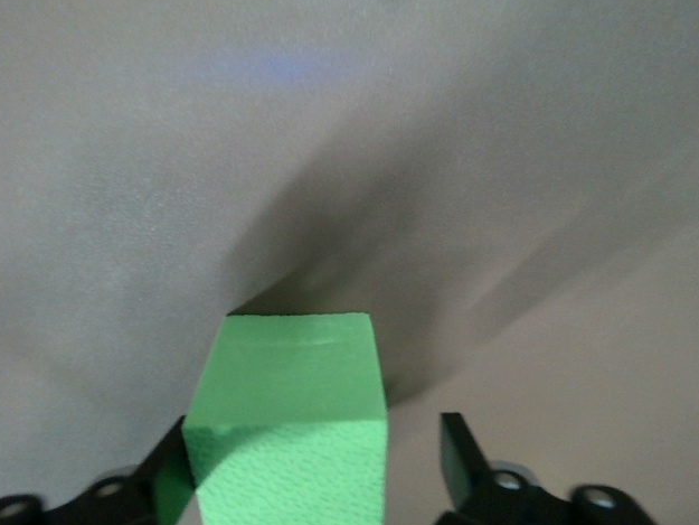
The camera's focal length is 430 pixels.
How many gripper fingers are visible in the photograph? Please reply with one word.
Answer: Two
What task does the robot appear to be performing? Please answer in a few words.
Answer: Grasping or releasing a block
Depth check: which is nearer the camera, the spot at (153, 125) or the spot at (459, 264)? Format: JSON
Answer: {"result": "spot at (153, 125)"}
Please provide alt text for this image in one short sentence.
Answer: A green block sits between two black gripper fingers against a plain grey surface.
